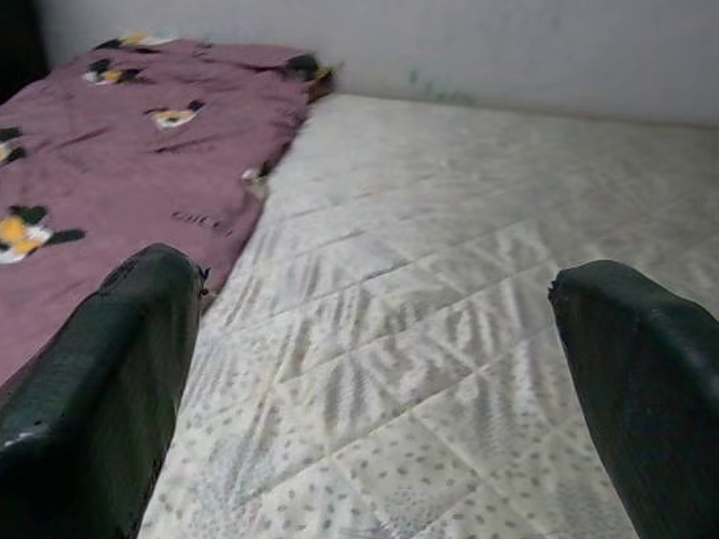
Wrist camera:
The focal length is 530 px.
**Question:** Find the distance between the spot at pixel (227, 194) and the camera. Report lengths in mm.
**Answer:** 808 mm

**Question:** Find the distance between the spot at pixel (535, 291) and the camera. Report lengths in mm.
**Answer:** 713 mm

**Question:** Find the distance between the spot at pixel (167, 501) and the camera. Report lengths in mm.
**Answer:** 436 mm

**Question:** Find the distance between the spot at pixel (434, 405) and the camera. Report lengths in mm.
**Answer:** 541 mm

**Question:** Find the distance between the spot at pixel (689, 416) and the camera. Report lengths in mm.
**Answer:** 68 mm

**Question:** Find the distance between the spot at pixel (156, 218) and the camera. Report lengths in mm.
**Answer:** 751 mm

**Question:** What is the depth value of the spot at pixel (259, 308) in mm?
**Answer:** 639 mm

